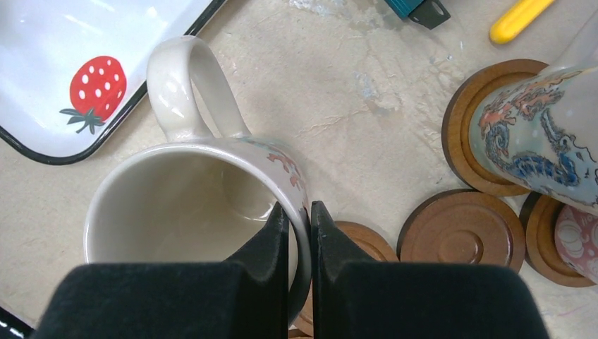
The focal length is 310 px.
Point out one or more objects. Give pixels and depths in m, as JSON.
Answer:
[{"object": "plain cream cup", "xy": [197, 212], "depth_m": 0.178}]

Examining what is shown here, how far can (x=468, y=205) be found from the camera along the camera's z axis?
0.26 metres

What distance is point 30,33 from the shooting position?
0.23 metres

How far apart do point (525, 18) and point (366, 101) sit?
0.425 ft

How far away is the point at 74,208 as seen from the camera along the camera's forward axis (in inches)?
10.14

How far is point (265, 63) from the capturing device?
24.1 centimetres

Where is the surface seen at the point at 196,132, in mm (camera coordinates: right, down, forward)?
(-45, -17, 127)

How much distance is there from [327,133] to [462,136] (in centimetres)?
10.9

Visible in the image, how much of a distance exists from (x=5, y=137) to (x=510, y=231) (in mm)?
410

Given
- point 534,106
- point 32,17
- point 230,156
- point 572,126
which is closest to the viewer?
point 230,156

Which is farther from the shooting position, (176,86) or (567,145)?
(567,145)

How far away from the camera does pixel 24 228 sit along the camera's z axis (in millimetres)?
260

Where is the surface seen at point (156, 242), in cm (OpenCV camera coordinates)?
(-7.3, 3.3, 14.9)

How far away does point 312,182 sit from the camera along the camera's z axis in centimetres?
25.8

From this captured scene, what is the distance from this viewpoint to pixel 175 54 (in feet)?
0.40

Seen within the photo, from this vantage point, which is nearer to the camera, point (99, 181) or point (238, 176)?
point (238, 176)

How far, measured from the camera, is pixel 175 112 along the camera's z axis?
0.12 metres

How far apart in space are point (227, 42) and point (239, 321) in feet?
0.79
